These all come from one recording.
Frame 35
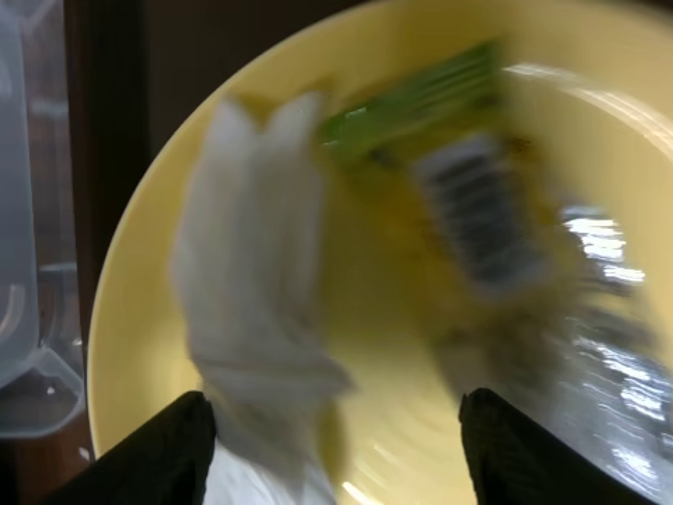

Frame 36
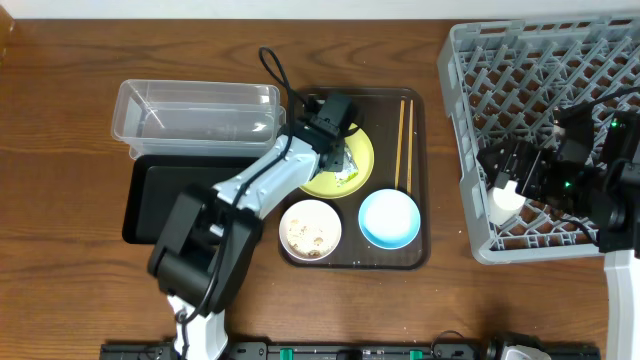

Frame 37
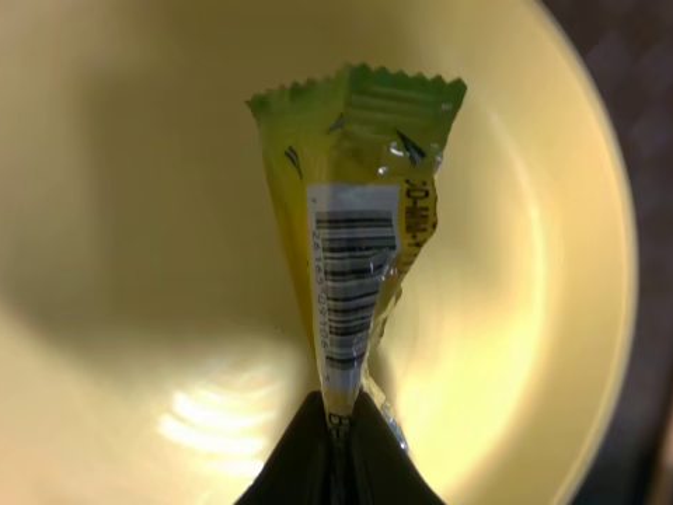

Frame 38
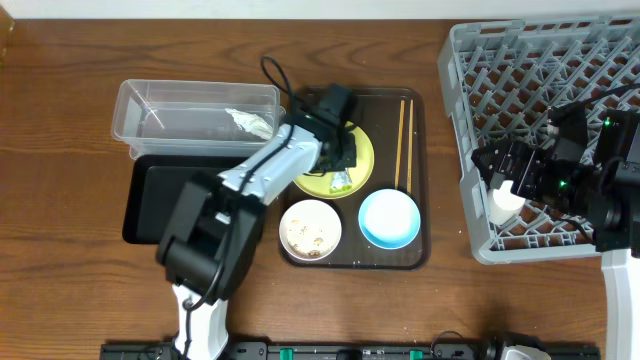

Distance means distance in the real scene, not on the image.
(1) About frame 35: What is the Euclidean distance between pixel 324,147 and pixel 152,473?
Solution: 7.2 centimeters
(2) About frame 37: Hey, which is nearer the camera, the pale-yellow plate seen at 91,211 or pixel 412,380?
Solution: the pale-yellow plate seen at 91,211
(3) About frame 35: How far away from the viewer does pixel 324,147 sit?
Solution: 10.3 centimeters
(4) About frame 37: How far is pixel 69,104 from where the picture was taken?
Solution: 8.9 centimeters
